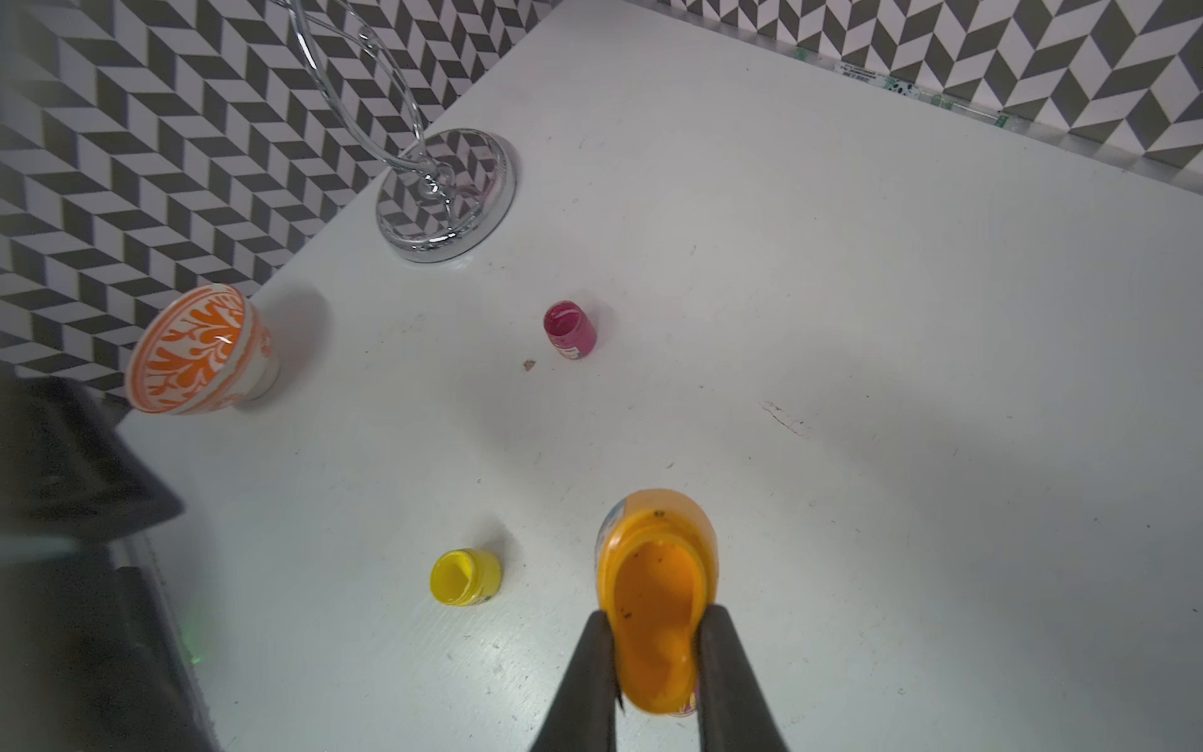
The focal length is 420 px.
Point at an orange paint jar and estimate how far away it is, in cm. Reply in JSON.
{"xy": [658, 546], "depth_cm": 9.5}
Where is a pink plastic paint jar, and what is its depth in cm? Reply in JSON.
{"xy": [566, 322], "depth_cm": 32.8}
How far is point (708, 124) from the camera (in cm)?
41.5
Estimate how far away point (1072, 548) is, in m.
0.232
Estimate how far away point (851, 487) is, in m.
0.266
